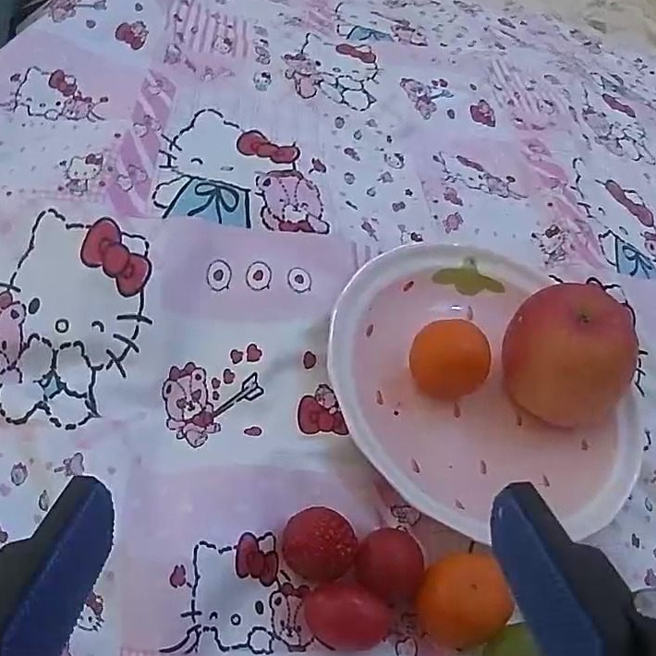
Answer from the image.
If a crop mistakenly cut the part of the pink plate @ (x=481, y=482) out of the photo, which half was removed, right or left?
right
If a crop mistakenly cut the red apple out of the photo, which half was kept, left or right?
left
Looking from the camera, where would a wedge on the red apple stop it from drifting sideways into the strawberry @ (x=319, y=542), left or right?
left
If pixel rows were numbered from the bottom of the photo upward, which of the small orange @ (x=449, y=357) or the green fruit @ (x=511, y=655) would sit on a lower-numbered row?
the green fruit
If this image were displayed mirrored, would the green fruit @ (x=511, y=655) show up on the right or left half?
left
